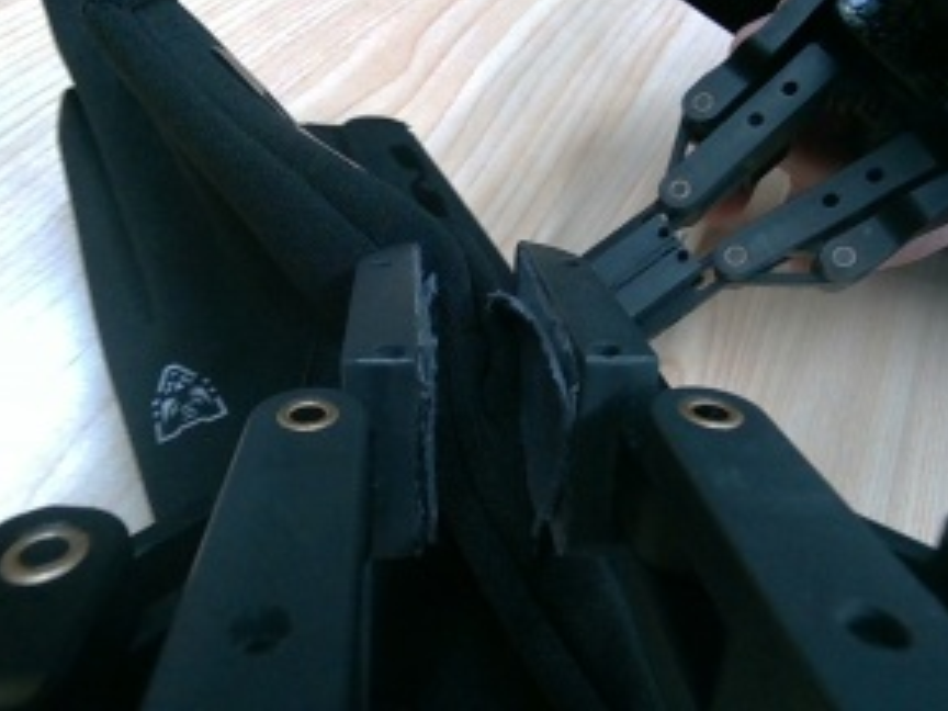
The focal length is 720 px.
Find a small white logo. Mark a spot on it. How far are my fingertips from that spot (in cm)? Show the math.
Where the fingertips would meet: pixel (482, 329), depth ≈ 11.2 cm
Small white logo: pixel (189, 406), depth ≈ 15.8 cm
Forward = object depth - fingertip depth = 15.8 - 11.2 = 4.6 cm
Right of the fingertips ≈ -6.1 cm
Down from the fingertips ≈ 1.8 cm
Total distance = √(forward² + right² + down²) = √(4.6² + (-6.1)² + 1.8²) = 7.8 cm
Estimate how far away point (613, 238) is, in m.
0.182
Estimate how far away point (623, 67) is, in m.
0.287
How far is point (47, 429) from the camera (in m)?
0.152
